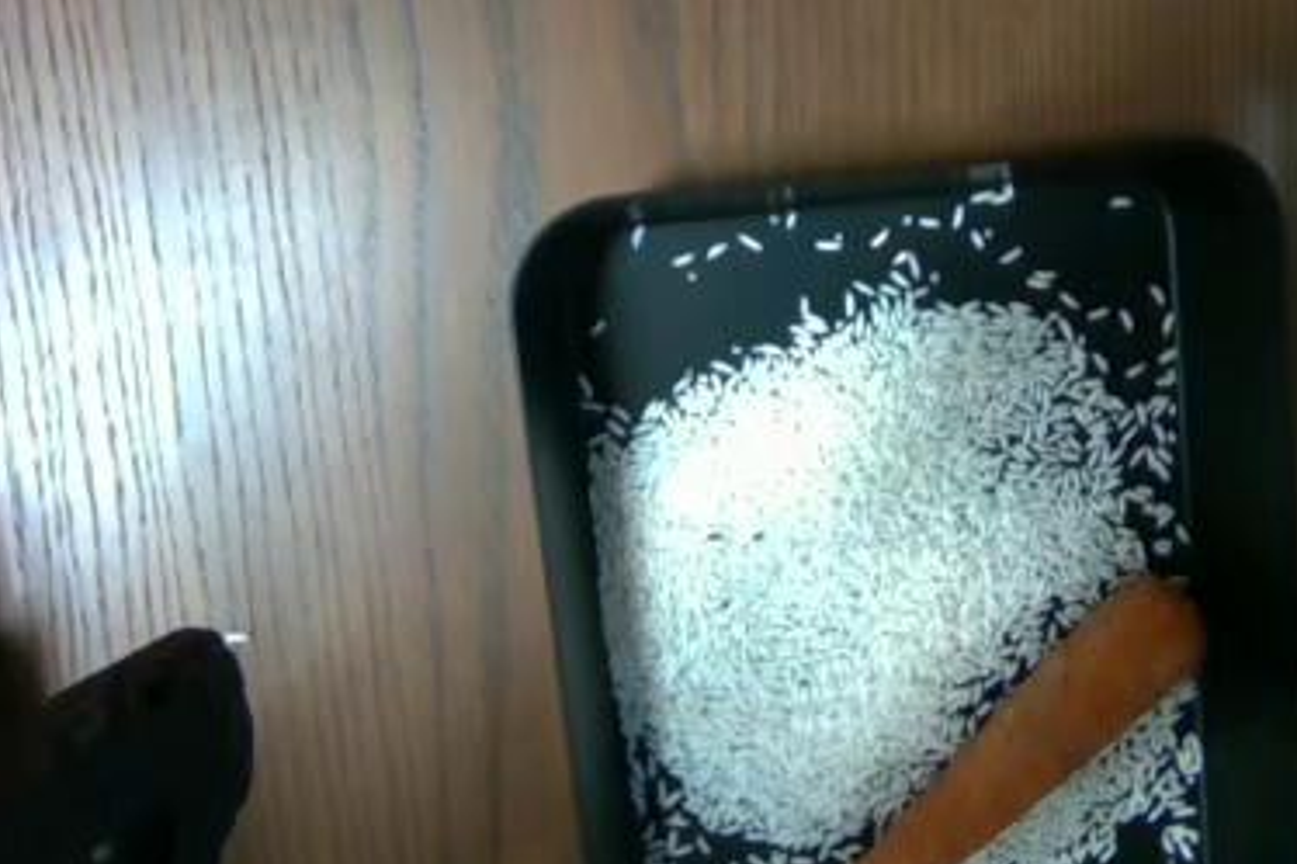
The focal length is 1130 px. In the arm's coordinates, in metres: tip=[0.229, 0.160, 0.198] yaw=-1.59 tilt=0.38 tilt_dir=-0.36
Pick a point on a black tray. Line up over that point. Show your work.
Black tray: at (1191, 182)
Where the gripper would land: (665, 333)
Offset right in the image ≈ 0.138 m
Offset up in the image ≈ 0.042 m
Image right, in the arm's axes = (cos(yaw), sin(yaw)) = (cos(-1.59), sin(-1.59)) = (-0.019, -1.000)
Image up, in the arm's axes = (-sin(yaw), cos(yaw)) = (1.000, -0.019)
Move = offset right * image right + offset up * image up = 0.138 * (-0.019, -1.000) + 0.042 * (1.000, -0.019) = (0.039, -0.139) m
Goal = tip + move = (0.229, 0.160) + (0.039, -0.139) = (0.268, 0.021) m
Distance to move = sqrt(0.039^2 + (-0.139)^2) = 0.144 m
Lined up before moving (within 0.02 m)? 0.144 >= 0.02, so no
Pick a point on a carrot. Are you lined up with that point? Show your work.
Carrot: at (1128, 650)
Where the gripper would land: (665, 333)
Offset right in the image ≈ 0.123 m
Offset up in the image ≈ -0.083 m
Image right, in the arm's axes = (cos(yaw), sin(yaw)) = (cos(-1.59), sin(-1.59)) = (-0.019, -1.000)
Image up, in the arm's axes = (-sin(yaw), cos(yaw)) = (1.000, -0.019)
Move = offset right * image right + offset up * image up = 0.123 * (-0.019, -1.000) + (-0.083) * (1.000, -0.019) = (-0.085, -0.121) m
Goal = tip + move = (0.229, 0.160) + (-0.085, -0.121) = (0.144, 0.039) m
Distance to move = sqrt((-0.085)^2 + (-0.121)^2) = 0.148 m
Lined up (within 0.02 m)? 0.148 >= 0.02, so no
